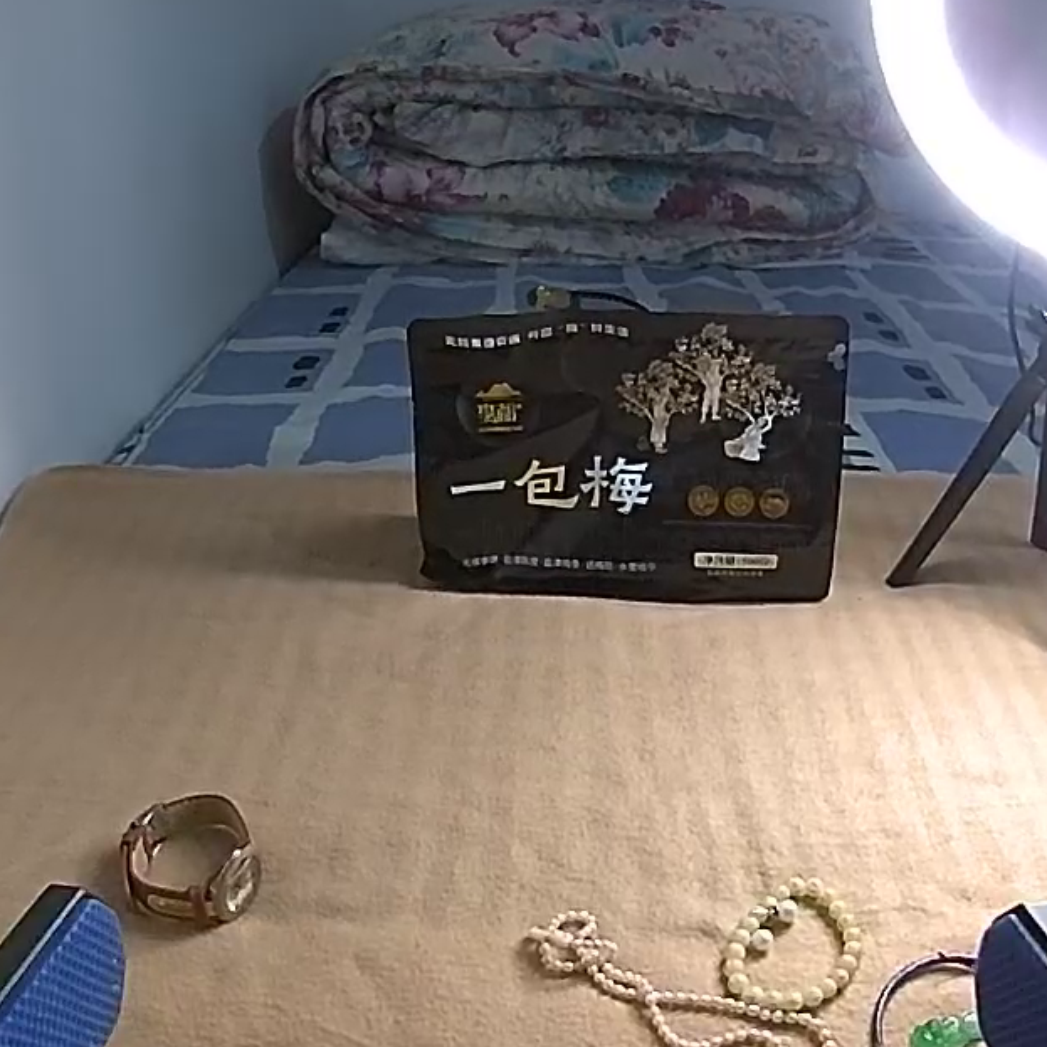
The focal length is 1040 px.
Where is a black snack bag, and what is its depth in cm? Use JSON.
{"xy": [631, 456], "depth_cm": 56.4}
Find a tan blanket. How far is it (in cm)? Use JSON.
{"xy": [367, 725], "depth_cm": 49.2}
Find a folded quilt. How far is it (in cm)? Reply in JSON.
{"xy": [585, 128], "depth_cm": 113.7}
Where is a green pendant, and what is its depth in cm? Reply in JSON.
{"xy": [941, 1036], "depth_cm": 33.6}
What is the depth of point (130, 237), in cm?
81.3
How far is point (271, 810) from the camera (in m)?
0.44
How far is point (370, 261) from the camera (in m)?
1.22
